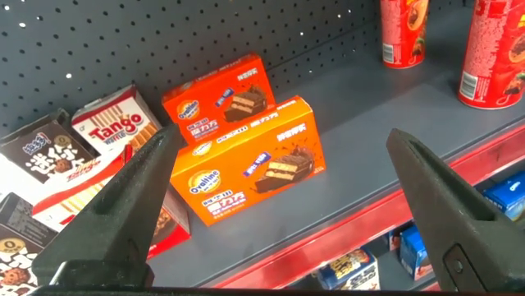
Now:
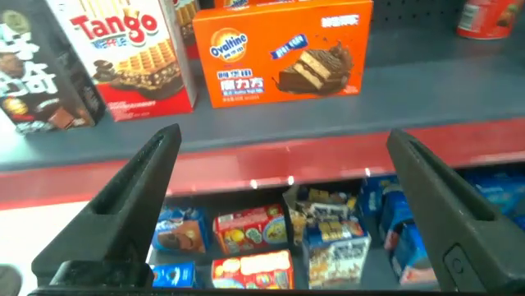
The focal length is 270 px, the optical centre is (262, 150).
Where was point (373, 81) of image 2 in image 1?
[333, 148]
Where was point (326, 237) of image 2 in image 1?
[341, 275]
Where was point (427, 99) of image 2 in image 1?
[383, 158]
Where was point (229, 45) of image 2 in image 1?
[205, 181]
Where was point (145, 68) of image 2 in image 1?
hidden
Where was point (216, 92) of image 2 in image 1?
[206, 215]
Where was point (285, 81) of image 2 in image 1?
[262, 186]
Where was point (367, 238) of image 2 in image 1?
[375, 261]
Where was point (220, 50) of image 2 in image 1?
[198, 187]
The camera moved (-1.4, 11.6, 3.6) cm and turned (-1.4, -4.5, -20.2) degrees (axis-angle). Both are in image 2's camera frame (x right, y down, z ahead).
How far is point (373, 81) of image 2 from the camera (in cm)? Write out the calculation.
Same point in image 1: (333, 148)
Lens distortion: small
Corrected for the turn = (333, 148) rotated by (1.4, 4.5, 20.2) degrees = (353, 170)
Parallax in y = 170 - 81 = 89 px
Pixels from centre = 170 - 150 = 20 px
Depth = (focal length · move down - pixels from centre · move ahead) / parallax = (270 · 11.6 - 20 · 3.6) / 89 = (3132 - 72) / 89 = 3060 / 89 = 34.4 cm
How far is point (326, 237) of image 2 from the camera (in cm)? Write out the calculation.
Same point in image 1: (341, 275)
Lens distortion: small
Corrected for the turn = (341, 275) rotated by (1.4, 4.5, 20.2) degrees = (315, 293)
Parallax in y = 293 - 237 = 56 px
Pixels from centre = 293 - 150 = 143 px
Depth = (focal length · move down - pixels from centre · move ahead) / parallax = (270 · 11.6 - 143 · 3.6) / 56 = (3132 - 514.8) / 56 = 2617.2 / 56 = 46.7 cm
